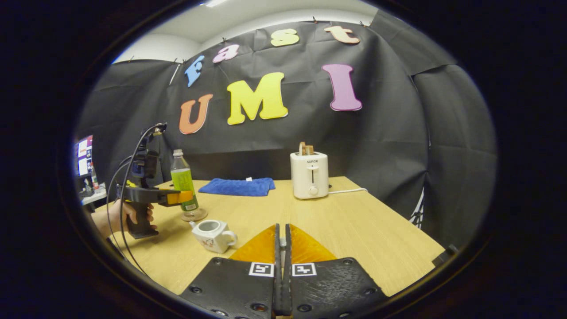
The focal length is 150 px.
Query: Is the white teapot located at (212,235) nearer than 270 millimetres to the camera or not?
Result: Yes
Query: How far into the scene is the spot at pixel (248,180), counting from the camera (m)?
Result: Around 0.748 metres
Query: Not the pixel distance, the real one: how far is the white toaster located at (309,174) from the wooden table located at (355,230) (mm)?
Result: Around 253 millimetres
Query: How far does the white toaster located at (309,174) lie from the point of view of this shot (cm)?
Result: Around 45.7 centimetres
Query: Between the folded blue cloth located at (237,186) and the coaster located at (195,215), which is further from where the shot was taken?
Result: The folded blue cloth
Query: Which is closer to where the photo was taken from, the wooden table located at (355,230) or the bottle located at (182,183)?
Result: The wooden table
